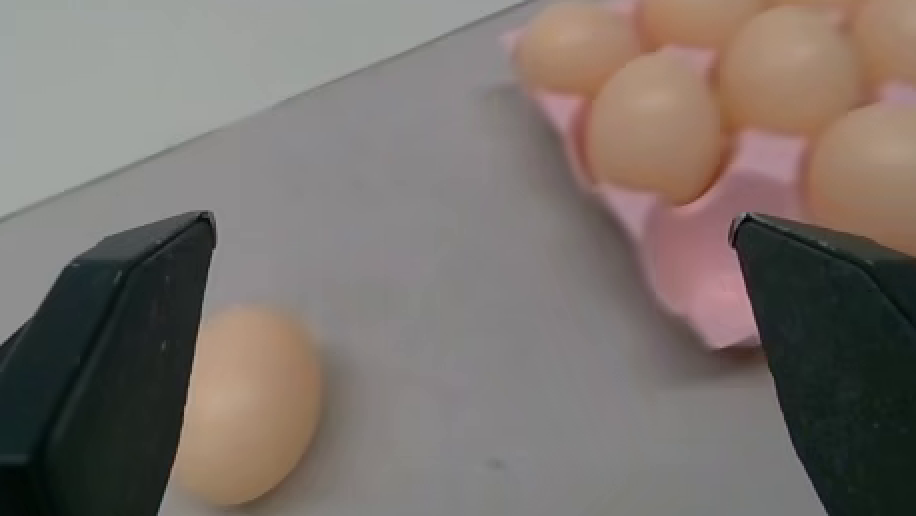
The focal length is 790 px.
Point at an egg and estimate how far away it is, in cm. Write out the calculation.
Location: (249, 405)
Endpoints: (236, 507), (272, 308)
Span in the image = sqrt((272 - 236)^2 + (507 - 308)^2) = 202 px
Real span ≈ 4.6 cm
Depth = focal length * real span / span in the image = 790 * 4.6 / 202 = 18.0 cm
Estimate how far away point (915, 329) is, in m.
0.07
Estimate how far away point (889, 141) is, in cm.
20.3
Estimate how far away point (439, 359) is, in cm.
20.9
